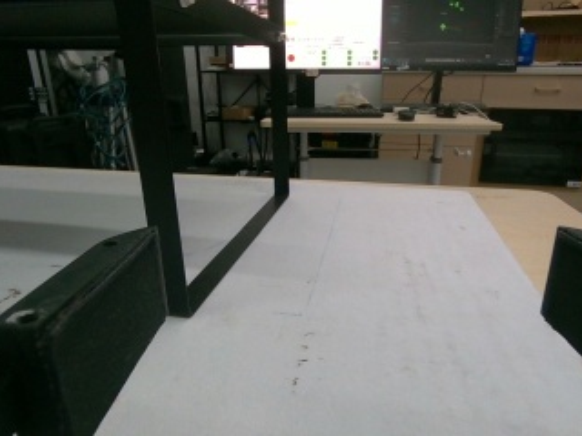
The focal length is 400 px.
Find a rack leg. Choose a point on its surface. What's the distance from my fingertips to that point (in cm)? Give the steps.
Where the fingertips would meet: at (347, 240), depth ≈ 11.2 cm
Rack leg: at (157, 182), depth ≈ 17.6 cm
Ahead = object depth − fingertip depth = 17.6 − 11.2 = 6.4 cm
Right of the fingertips ≈ -7.9 cm
Down from the fingertips ≈ -2.2 cm
Total distance = √(ahead² + right² + down²) = √(6.4² + (-7.9)² + (-2.2)²) = 10.4 cm
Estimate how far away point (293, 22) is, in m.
1.477
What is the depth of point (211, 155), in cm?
328.6
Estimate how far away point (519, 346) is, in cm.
17.9
